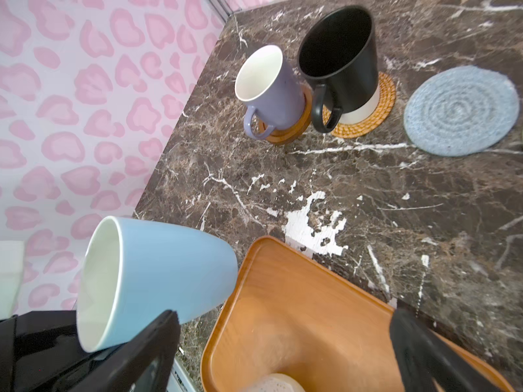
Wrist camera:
Question: Alignment to the grey-blue woven coaster near column 462, row 109, two components please: lateral and vertical. I need it in cm. Answer in a sentence.
Answer: Move 20.7 centimetres to the right and 5.7 centimetres up.

Question: Should the arm shift up or down, in the image from its camera, to be aimed at the black mug near column 338, row 48? Tell me briefly.
Answer: Up.

Question: The brown wooden coaster near column 344, row 131: offset from the fingertips, in the hand frame? I need it in cm. Reply in plain English.
Answer: Roughly 9.5 centimetres to the right, 2.1 centimetres up and 26.6 centimetres forward.

Question: what sideways move puts the gripper in line with the light blue cup near column 155, row 267? I need it in cm. Tell me briefly.
Answer: Best guess: 8.4 centimetres to the left.

Question: The light blue cup near column 155, row 267: still ahead of the fingertips after they advance 3 centimetres in the direction they face? Return a boolean.
Answer: True

Question: State the lateral offset of the black mug near column 338, row 48 with respect to the gripper tips. I need it in cm. Tell me briefly.
Answer: Should be 7.7 centimetres to the right.

Question: What's the distance from my viewpoint to the grey-blue woven coaster near column 462, row 109? I need it in cm. Tell me briefly.
Answer: Somewhere near 25.0 centimetres.

